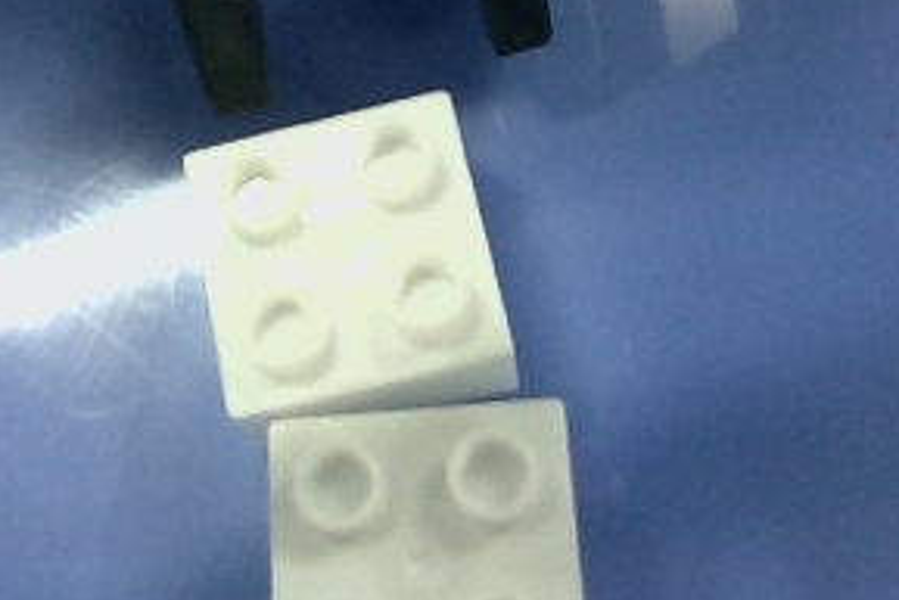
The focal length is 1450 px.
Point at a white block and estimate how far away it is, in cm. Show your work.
Pixel: (349, 259)
Opposite edges: (323, 123), (374, 404)
Apparent span = √((374 − 323)² + (404 − 123)²) = 286 px
Physical span ≈ 3.2 cm
Depth = focal length × physical span / apparent span = 1450 × 3.2 / 286 = 16.2 cm
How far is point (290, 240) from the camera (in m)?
0.158
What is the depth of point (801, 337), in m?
0.170
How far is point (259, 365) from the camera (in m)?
0.153
